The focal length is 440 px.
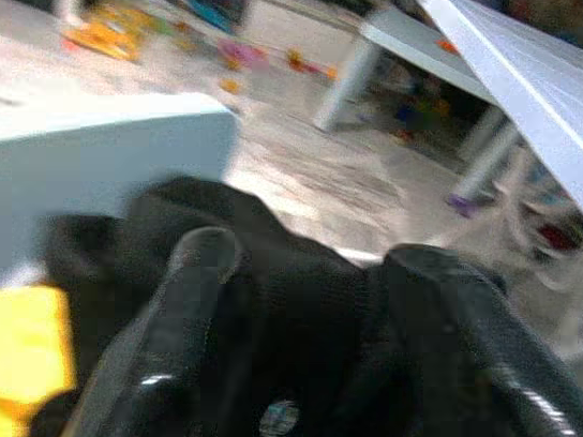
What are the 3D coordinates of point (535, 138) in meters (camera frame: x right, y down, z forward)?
(0.296, -0.097, 0.532)

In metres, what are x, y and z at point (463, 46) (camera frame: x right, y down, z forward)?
(0.288, -0.288, 0.739)

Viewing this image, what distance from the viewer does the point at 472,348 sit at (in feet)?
0.20

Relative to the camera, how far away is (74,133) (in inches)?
11.73

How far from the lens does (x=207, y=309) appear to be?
0.216ft

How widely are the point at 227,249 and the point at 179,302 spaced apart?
0.076 feet

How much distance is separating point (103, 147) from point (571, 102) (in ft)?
1.86

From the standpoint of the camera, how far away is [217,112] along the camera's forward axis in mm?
391

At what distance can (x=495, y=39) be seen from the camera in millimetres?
700

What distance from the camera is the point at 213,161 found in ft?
1.38

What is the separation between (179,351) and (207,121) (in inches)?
13.77

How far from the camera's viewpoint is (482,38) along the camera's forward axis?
68.0 centimetres

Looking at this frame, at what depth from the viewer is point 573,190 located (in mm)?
457

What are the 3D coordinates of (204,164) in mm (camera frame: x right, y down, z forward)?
(-82, -51, 411)

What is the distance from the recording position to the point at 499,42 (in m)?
0.70
